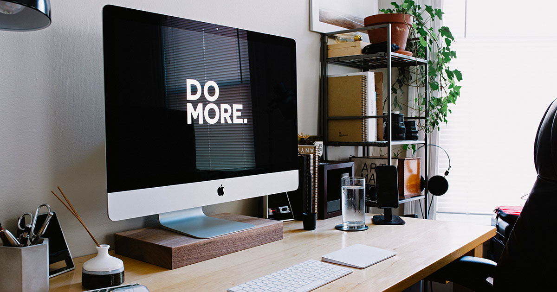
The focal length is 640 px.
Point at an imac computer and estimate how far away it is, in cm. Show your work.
Pixel: (194, 118)
Edges: (169, 16), (223, 233)
Apparent span = √((223 - 169)² + (233 - 16)²) = 224 px
Physical span ≈ 49.3 cm
Distance = focal length × physical span / apparent span = 640 × 49.3 / 224 = 140.9 cm
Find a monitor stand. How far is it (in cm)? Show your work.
Pixel: (200, 223)
Edges: (158, 219), (253, 227)
Apparent span = √((253 - 158)² + (227 - 219)²) = 95 px
Physical span ≈ 21.6 cm
Distance = focal length × physical span / apparent span = 640 × 21.6 / 95 = 145.5 cm
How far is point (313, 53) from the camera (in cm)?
201.8
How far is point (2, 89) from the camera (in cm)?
128.2
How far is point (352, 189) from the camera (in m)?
1.642
